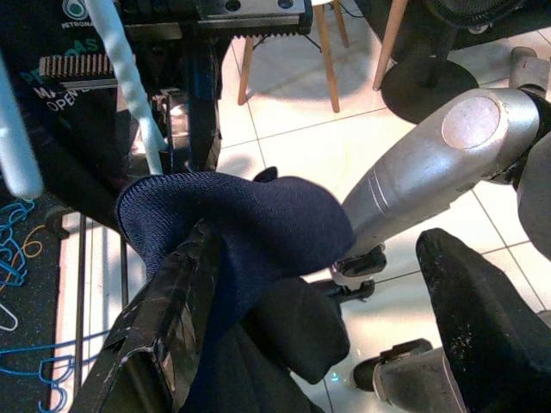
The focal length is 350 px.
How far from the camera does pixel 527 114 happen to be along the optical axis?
27.9 centimetres

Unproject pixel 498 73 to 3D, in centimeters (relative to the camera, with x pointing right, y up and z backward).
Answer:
(77.2, 46.1, -119.2)

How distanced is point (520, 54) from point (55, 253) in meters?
1.602

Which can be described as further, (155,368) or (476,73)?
(476,73)

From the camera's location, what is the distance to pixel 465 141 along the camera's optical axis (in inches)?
12.22

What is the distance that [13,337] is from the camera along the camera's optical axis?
84.4 cm

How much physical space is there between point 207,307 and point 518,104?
1.020 feet

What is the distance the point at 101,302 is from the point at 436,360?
2.634 feet

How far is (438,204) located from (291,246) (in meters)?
0.290

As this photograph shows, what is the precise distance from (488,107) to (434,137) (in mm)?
55

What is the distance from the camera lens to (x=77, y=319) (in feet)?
2.803

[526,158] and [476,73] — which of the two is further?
[476,73]

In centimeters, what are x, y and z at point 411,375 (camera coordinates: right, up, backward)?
(17.8, -22.6, -45.7)

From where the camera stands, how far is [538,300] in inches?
33.41

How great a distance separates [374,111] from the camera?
44.83 inches

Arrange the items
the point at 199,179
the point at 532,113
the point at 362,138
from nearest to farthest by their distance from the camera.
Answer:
the point at 199,179 < the point at 532,113 < the point at 362,138

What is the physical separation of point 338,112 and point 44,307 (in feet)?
3.337

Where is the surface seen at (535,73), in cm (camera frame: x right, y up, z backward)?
(84.4, 43.3, -112.1)

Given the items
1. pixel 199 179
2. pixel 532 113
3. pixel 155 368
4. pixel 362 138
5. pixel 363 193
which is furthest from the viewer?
pixel 362 138

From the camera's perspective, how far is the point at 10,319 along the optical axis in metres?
0.862

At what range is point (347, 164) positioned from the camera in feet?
3.438

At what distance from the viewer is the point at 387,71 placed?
3.876ft

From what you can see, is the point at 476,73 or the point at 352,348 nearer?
the point at 352,348
